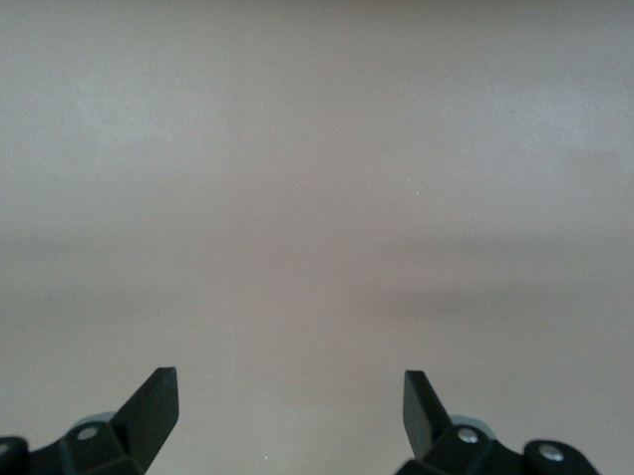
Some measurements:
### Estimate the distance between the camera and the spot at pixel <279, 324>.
Approx. 57.1 cm.

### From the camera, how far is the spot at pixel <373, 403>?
Approx. 59.7 cm.

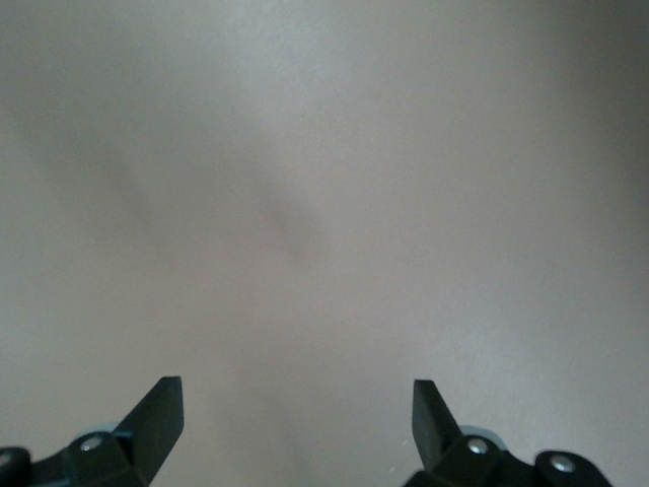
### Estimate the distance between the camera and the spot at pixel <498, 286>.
Approx. 27.9 cm.

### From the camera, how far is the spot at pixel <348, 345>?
Approx. 28.4 cm.

